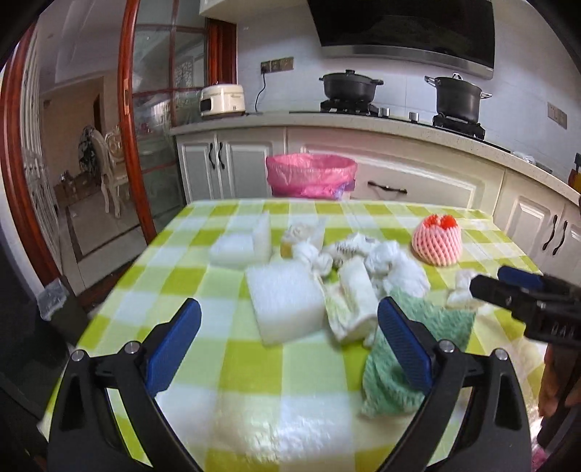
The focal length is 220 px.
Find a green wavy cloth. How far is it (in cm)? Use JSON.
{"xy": [388, 390], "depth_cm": 12.8}
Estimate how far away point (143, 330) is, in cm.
20.3
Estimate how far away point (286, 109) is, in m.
1.260
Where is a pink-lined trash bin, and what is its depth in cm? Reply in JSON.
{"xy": [303, 176], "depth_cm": 49.3}
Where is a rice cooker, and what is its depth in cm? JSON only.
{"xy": [220, 100], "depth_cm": 107.0}
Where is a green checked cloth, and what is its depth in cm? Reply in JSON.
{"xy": [245, 405], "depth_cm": 14.5}
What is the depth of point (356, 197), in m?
0.711
